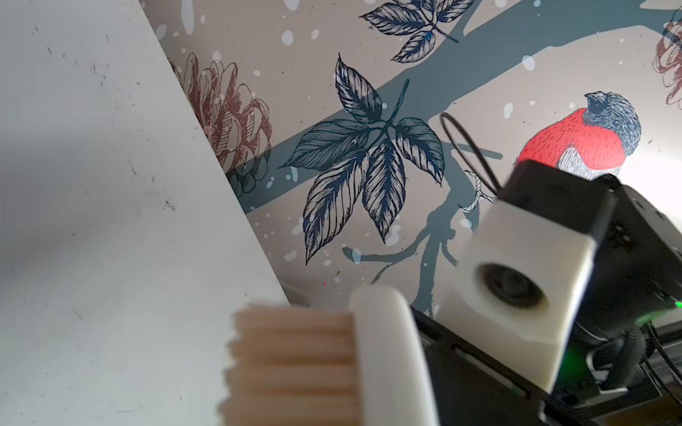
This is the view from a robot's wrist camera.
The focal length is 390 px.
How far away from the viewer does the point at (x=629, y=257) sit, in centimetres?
Approx. 18.7 centimetres.

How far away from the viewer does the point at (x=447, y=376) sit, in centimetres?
Approx. 16.1 centimetres.

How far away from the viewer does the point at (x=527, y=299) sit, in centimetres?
Approx. 13.7 centimetres.

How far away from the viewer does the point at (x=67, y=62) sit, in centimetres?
Approx. 43.6 centimetres.

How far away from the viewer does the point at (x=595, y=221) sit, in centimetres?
Approx. 12.0 centimetres.

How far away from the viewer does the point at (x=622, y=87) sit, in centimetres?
Approx. 63.8 centimetres.

